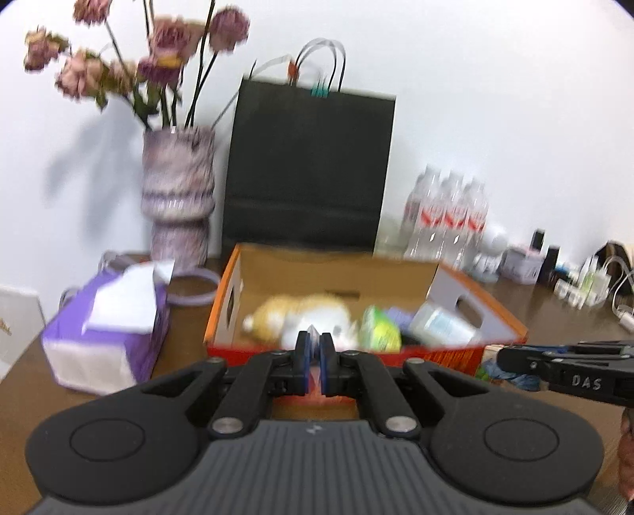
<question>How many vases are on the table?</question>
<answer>One</answer>
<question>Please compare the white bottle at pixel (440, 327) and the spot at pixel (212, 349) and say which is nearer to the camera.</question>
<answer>The spot at pixel (212, 349), it seems.</answer>
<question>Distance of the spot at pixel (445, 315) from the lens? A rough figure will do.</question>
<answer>30 cm from the camera.</answer>
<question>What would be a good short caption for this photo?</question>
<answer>Robot gripper facing a cluttered tabletop</answer>
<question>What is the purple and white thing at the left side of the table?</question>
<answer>It is a pack of tissues with a white tissue sticking out of the top.</answer>
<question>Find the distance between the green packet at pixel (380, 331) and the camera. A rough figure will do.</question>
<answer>Maybe 30 cm.</answer>
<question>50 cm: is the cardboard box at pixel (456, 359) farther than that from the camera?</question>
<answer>No.</answer>
